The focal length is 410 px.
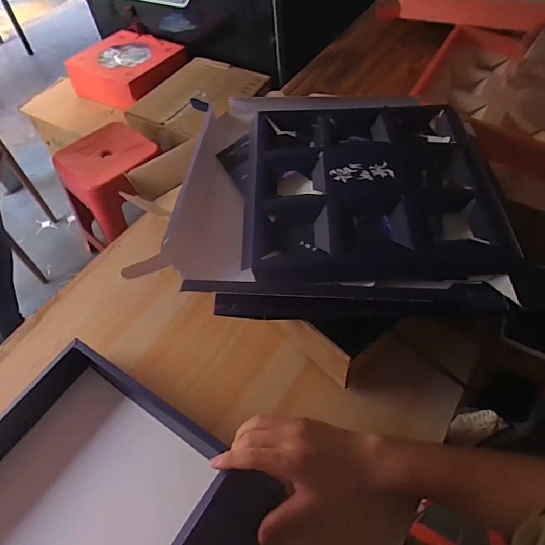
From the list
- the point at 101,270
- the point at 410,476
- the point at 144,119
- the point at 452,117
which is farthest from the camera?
the point at 144,119

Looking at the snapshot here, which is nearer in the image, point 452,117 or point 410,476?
point 410,476

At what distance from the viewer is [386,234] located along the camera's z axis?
53.1cm

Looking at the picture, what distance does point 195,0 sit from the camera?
238.3 cm

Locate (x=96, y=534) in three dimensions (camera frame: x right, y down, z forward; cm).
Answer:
(-22.6, 33.7, 53.0)

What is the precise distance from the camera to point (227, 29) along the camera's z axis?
2229 mm

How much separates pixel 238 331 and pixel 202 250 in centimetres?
14.0

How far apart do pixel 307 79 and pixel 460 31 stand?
362 millimetres

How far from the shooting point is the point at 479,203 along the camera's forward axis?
531 millimetres

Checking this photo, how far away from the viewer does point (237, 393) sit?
564mm

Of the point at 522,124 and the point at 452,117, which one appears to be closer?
the point at 452,117

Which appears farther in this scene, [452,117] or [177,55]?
[177,55]

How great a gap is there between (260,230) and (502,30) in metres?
0.820

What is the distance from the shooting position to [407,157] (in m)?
0.601

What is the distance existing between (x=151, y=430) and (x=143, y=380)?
0.069m

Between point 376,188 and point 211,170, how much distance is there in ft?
0.922

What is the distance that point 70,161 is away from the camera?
4.731ft

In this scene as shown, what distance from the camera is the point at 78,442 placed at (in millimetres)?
571

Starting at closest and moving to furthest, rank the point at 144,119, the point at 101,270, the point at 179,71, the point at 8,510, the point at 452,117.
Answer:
the point at 8,510 < the point at 452,117 < the point at 101,270 < the point at 144,119 < the point at 179,71

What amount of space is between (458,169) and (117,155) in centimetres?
122.2

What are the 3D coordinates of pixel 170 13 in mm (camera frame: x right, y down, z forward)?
(-553, -1403, 2236)

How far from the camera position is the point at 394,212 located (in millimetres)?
541

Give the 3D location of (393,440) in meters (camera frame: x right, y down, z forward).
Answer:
(0.138, 0.192, 0.469)
